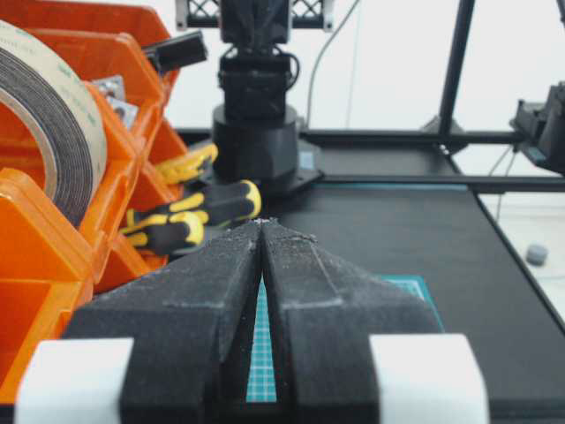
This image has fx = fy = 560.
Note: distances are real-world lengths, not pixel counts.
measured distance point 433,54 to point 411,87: 12.6 centimeters
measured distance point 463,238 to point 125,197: 52.0 centimeters
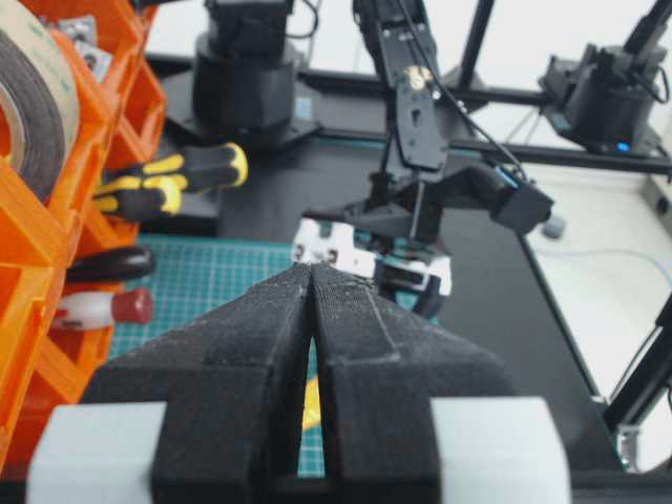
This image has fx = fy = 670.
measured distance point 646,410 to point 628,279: 160.1 centimeters
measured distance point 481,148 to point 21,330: 72.8 centimeters
